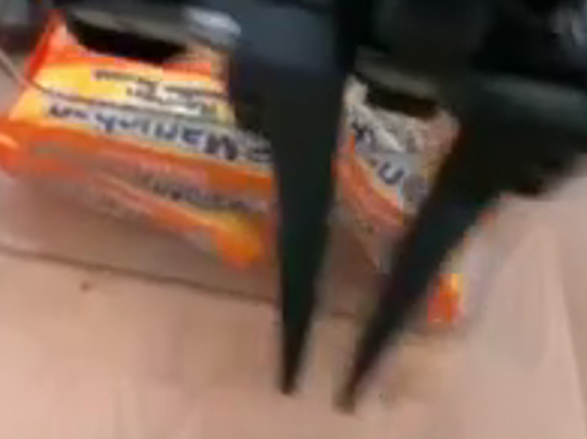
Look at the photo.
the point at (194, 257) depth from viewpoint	40.5 cm
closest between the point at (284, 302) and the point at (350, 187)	The point at (284, 302)
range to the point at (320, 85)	22.1 cm
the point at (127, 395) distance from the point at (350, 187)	11.5 cm
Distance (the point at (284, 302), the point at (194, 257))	17.5 cm
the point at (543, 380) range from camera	40.2 cm
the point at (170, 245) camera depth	40.4 cm
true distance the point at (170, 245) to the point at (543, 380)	15.5 cm
